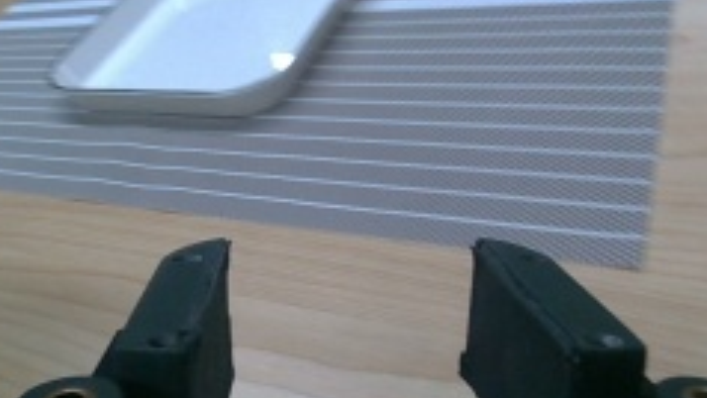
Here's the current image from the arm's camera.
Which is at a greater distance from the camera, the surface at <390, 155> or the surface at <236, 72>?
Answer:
surface at <236, 72>
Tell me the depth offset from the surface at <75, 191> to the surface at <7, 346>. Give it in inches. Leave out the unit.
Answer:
-2.3
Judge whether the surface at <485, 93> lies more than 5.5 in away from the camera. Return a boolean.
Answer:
True
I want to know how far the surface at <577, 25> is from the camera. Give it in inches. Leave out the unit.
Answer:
11.6
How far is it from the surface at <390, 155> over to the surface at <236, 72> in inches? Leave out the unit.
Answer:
4.3
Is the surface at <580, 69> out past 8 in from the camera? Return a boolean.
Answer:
True
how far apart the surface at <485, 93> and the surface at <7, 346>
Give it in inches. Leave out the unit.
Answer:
8.5
